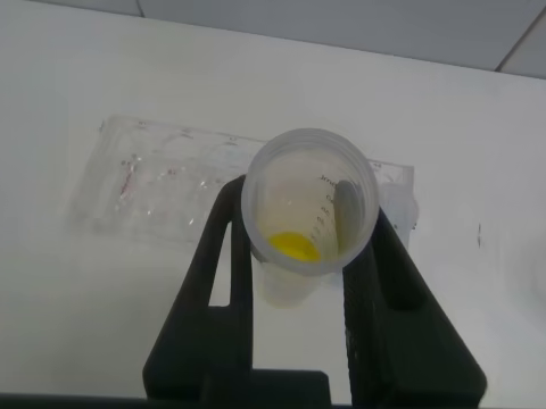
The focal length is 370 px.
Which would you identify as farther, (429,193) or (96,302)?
(429,193)

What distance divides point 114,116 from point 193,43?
0.12 meters

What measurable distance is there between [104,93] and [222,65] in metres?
0.13

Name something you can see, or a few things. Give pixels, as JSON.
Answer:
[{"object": "beaker", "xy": [308, 216]}]

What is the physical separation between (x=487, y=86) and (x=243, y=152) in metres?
0.26

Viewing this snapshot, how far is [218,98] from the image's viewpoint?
38.2 cm

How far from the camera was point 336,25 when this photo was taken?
0.38 metres

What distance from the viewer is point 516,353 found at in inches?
11.38

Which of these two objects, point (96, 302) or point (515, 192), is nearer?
point (96, 302)

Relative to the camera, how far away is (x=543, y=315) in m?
0.30

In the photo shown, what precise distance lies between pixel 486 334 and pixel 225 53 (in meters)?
0.36

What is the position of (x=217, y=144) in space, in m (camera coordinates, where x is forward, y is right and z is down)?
(0.358, -0.054, -0.058)

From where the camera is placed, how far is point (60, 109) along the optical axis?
0.38m

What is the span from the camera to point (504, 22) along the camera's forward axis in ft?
1.13

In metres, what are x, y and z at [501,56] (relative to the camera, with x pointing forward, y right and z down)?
(0.379, 0.231, -0.150)

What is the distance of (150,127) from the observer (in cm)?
36.8

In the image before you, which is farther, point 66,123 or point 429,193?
point 66,123

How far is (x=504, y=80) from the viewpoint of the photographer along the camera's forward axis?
39.2 centimetres
